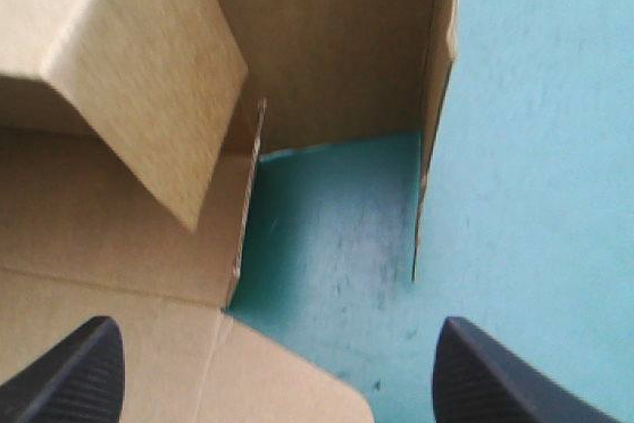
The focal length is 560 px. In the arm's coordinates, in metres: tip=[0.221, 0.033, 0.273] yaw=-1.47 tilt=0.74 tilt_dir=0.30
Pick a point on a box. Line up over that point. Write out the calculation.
Box: at (373, 42)
Spot straight below the gripper: (333, 397)
Offset right in the image ≈ 0.028 m
Offset up in the image ≈ 0.161 m
Image right, in the arm's axes = (cos(yaw), sin(yaw)) = (cos(-1.47), sin(-1.47)) = (0.101, -0.995)
Image up, in the arm's axes = (-sin(yaw), cos(yaw)) = (0.995, 0.101)
Move = offset right × image right + offset up × image up = 0.028 × (0.101, -0.995) + 0.161 × (0.995, 0.101) = (0.163, -0.012) m
New position = tip + move = (0.221, 0.033) + (0.163, -0.012) = (0.384, 0.021) m
Length of the move = √(0.163² + (-0.012)²) = 0.163 m
Lined up before moving (within 0.02 m)? 0.163 ≥ 0.02, so no
